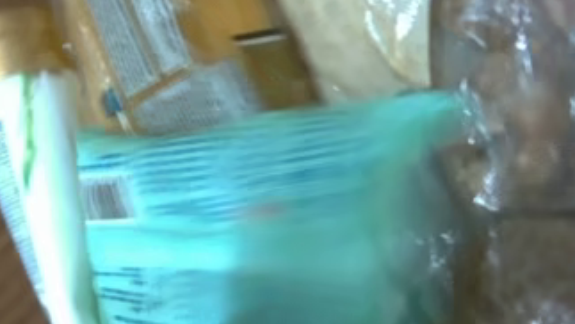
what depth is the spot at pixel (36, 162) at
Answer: 18.4 centimeters.
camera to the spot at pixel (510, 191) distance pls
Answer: 16.3 centimeters.
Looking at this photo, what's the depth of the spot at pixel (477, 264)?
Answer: 16.7 centimeters.
